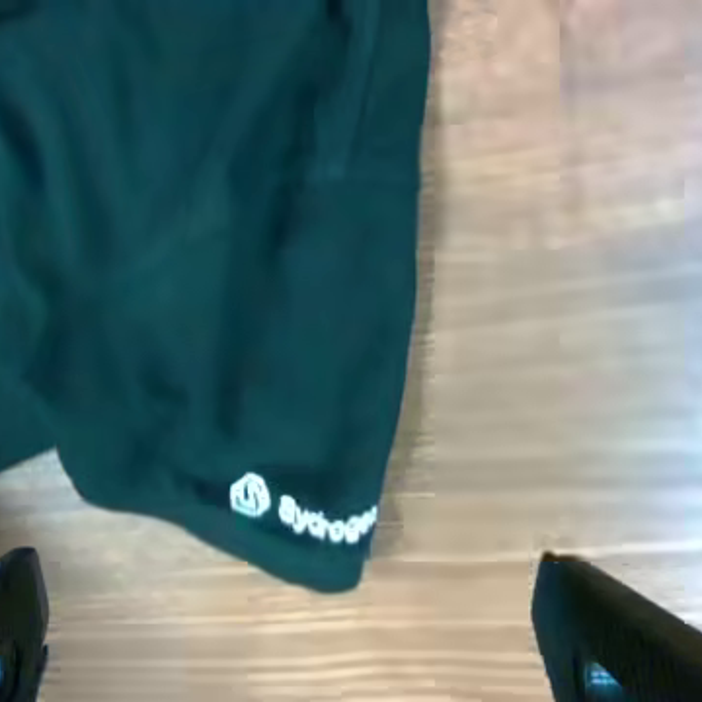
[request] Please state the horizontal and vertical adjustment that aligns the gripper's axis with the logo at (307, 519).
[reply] Right: 0.1 centimeters, then down: 10.9 centimeters.
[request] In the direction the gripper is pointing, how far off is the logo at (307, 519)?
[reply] 14.6 centimeters.
